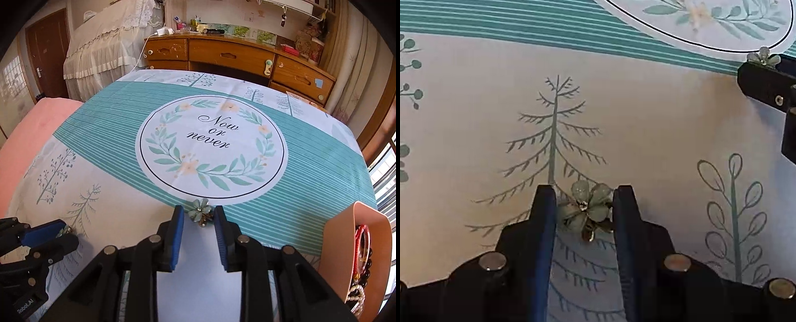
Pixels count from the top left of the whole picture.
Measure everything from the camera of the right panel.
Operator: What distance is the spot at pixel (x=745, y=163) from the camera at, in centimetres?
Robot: 16 cm from the camera.
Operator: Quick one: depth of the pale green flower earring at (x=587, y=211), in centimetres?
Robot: Its depth is about 13 cm.
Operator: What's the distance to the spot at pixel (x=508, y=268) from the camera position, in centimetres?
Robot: Roughly 8 cm from the viewpoint.
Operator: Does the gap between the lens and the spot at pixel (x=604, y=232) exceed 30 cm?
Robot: no
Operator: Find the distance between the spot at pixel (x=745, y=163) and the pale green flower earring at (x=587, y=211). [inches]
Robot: Estimated: 3 in.
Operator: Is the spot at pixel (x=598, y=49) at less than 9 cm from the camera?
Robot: no
